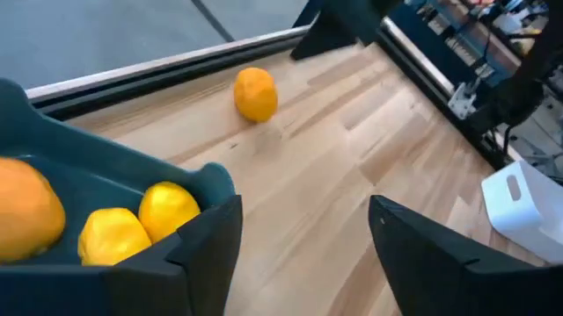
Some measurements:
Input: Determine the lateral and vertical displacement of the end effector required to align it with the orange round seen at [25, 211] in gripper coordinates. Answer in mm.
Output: 184 millimetres left, then 42 millimetres down.
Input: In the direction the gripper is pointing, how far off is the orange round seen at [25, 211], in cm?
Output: About 7.0 centimetres.
